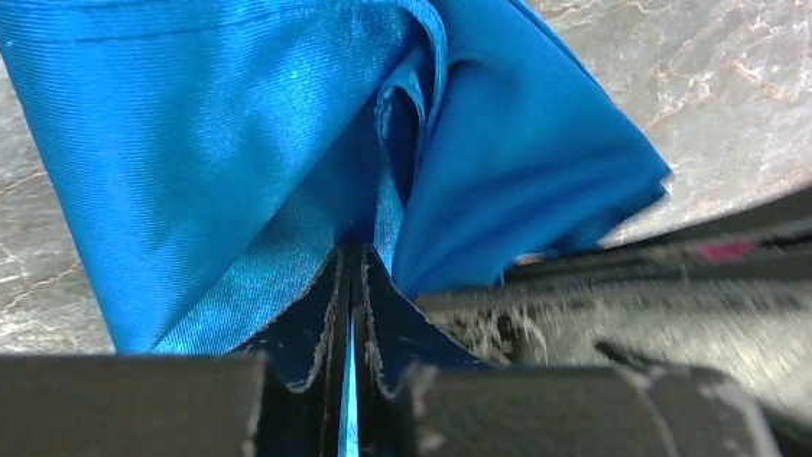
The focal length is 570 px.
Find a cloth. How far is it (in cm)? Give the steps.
Pixel: (244, 106)
Edge pixels: (52, 181), (570, 51)
Size in pixels = sqrt((570 - 52)^2 + (181 - 51)^2) = 534 px
Real size: about 11.1 cm
Depth = focal length * real size / size in pixels = 570 * 11.1 / 534 = 11.8 cm
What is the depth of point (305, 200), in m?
0.138
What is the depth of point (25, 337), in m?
0.128
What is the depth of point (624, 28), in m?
0.164
